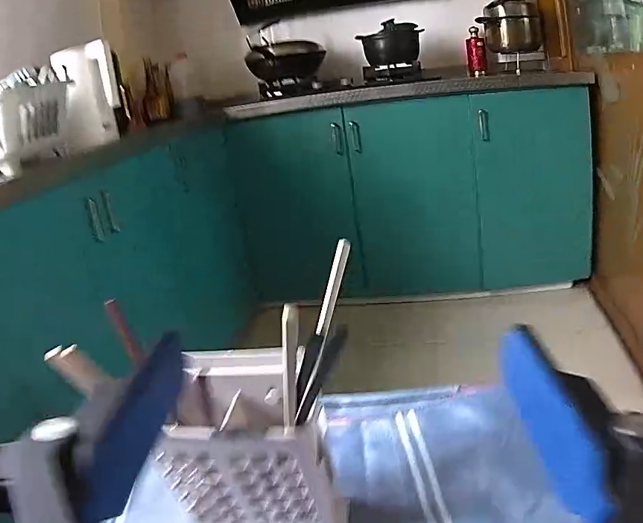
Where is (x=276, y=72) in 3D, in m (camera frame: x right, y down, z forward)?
(-0.176, -0.697, 1.602)

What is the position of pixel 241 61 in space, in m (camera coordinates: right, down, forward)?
(-0.377, -0.897, 1.921)

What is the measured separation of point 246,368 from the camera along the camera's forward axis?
1.157 ft

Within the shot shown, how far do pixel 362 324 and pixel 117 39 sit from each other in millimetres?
1491

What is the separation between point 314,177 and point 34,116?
963 millimetres

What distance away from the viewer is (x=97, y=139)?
104.7 centimetres

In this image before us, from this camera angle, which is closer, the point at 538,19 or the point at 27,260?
the point at 27,260

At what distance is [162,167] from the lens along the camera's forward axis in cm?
118.5

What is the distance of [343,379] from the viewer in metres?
1.34

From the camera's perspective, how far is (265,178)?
1.60 m

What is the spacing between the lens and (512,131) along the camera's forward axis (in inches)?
53.65

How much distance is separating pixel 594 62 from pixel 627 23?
33.0cm

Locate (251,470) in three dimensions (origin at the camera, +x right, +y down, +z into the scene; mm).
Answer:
(-51, 150, 302)

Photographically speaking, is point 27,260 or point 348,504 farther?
point 27,260

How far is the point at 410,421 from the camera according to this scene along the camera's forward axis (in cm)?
46.3

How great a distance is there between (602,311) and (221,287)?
51.32 inches

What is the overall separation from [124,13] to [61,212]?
1.24 meters

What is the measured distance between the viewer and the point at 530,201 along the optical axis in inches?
56.84

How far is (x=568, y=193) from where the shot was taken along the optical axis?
1402 mm

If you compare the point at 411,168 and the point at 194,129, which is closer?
the point at 194,129

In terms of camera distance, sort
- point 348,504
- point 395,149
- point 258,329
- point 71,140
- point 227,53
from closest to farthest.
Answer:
point 348,504
point 71,140
point 395,149
point 258,329
point 227,53

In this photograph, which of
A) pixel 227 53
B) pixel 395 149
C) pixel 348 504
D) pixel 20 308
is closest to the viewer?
pixel 348 504

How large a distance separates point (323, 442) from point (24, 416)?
662 millimetres
